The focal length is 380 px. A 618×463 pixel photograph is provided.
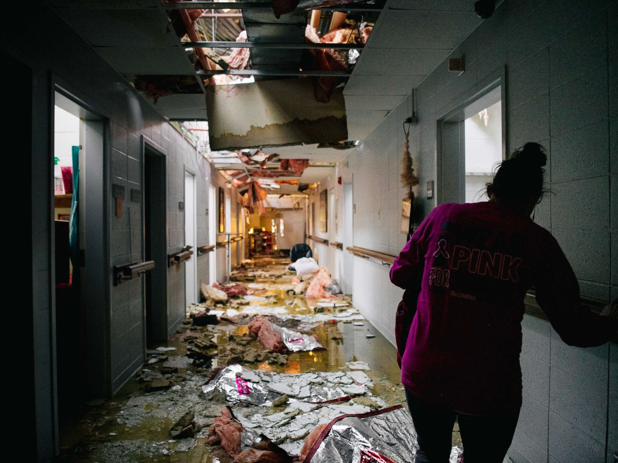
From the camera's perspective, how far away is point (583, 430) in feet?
5.56

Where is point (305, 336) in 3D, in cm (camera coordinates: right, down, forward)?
(-4, 132, 471)

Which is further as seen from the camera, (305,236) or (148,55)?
(305,236)

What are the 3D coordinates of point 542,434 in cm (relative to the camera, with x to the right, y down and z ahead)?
(122, 106, 198)

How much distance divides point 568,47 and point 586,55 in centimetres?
14

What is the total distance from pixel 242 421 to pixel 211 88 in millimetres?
2924

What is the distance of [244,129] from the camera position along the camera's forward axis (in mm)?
3571

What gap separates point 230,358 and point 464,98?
3.29 meters

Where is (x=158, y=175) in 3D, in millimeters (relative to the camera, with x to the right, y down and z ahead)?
(-1893, -704, 4729)

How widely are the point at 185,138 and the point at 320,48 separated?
11.9 feet

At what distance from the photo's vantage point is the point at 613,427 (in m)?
1.54

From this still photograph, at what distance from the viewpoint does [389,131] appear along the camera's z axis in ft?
15.3

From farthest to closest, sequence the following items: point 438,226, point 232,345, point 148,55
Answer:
point 232,345 → point 148,55 → point 438,226

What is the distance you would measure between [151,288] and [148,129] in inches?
78.8

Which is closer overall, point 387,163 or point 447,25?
point 447,25

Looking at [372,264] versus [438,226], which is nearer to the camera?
[438,226]

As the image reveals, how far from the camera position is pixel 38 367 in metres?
2.14

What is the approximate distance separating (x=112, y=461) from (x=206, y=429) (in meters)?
0.61

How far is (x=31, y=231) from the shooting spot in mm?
2078

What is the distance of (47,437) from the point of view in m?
2.22

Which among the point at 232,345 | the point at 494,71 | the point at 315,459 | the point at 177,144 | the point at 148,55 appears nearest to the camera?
the point at 315,459

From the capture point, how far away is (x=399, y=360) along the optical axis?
1605 millimetres

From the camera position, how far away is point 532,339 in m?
2.06
